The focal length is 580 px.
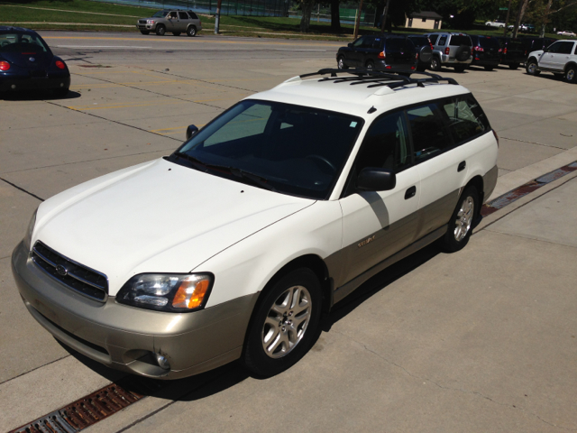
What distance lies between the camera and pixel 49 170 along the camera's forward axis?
814 centimetres

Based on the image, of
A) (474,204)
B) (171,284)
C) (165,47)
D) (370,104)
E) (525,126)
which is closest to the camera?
(171,284)

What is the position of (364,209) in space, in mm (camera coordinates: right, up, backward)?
(570, 51, -4312)

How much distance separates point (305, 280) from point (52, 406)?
69.3 inches

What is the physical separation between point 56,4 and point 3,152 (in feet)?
148

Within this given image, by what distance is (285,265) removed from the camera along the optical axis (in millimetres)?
3686

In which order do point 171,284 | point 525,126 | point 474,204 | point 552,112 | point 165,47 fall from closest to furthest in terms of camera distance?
point 171,284
point 474,204
point 525,126
point 552,112
point 165,47

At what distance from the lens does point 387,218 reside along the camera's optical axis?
4.59m

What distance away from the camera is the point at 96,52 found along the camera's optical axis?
75.4ft

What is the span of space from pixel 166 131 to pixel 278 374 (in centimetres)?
789

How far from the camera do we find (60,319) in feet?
11.4

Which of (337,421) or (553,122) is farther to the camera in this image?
(553,122)

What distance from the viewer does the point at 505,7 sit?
7031 centimetres

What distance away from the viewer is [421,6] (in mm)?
79625

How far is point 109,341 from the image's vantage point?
3268mm

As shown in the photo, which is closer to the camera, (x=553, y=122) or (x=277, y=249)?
(x=277, y=249)

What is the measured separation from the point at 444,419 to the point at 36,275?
271 cm

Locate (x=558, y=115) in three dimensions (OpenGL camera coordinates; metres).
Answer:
(7.66, 2.88, -16.36)

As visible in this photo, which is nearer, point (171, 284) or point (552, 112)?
point (171, 284)

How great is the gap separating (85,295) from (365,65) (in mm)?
22649

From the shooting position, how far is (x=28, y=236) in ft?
13.0

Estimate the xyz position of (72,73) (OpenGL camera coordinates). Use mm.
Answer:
(-6463, 4277, -17266)

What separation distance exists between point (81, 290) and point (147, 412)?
0.85 metres
